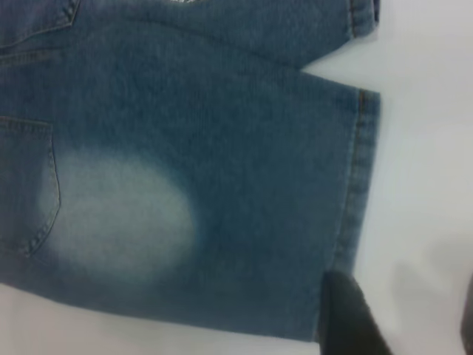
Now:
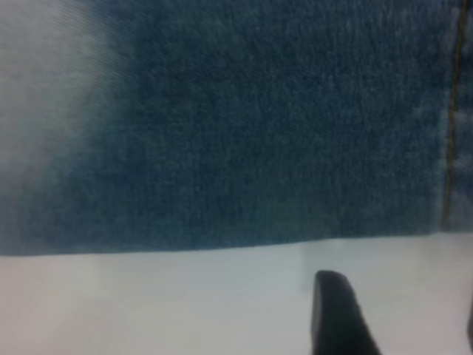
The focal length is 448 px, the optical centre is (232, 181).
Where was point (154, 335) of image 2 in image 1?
out of view
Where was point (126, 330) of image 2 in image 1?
out of view
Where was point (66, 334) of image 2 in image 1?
out of view
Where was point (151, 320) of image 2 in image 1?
out of view
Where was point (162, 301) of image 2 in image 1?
out of view
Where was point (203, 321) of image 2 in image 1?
out of view
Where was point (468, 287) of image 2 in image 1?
out of view
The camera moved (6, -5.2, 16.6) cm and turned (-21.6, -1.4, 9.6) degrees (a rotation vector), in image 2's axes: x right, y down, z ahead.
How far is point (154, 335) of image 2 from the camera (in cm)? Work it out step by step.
Match in image 1: out of view, so can't triangulate
Estimated depth ≈ 19.2 cm
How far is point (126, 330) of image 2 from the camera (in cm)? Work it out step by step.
Match in image 1: out of view, so can't triangulate
Estimated depth ≈ 19.7 cm
